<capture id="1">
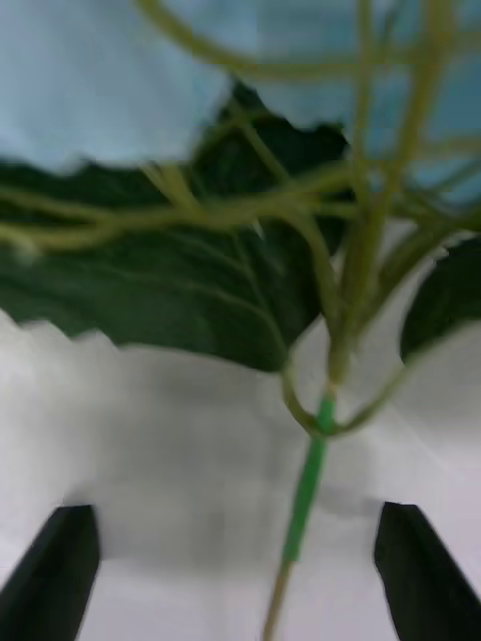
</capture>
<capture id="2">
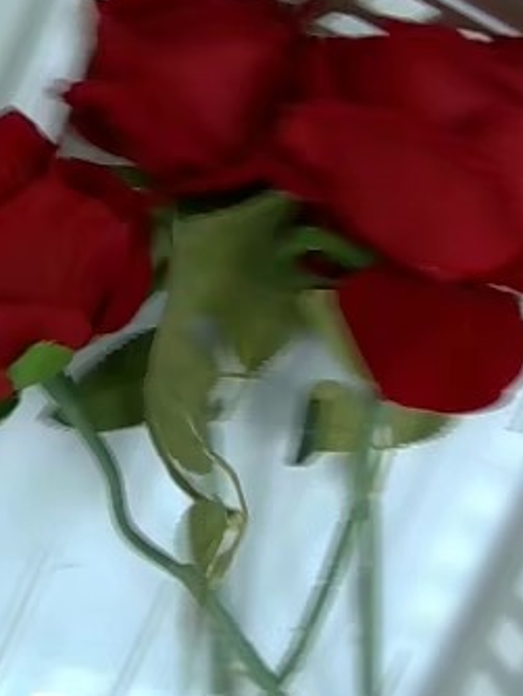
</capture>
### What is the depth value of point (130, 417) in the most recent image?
About 11.3 in

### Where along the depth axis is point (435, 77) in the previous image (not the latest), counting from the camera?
About 3.5 in

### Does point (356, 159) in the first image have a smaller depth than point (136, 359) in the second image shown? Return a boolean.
True

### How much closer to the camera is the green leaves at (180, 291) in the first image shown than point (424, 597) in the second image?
10.5 in

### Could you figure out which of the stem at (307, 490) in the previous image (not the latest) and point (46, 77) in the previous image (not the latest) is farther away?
The stem at (307, 490) in the previous image (not the latest)

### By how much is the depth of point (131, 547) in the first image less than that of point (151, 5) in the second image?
4.1 in

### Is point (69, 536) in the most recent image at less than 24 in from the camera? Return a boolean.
True

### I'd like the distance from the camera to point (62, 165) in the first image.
About 3.3 in

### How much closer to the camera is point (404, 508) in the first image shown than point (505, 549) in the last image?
9.7 in

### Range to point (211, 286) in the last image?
About 9.2 in

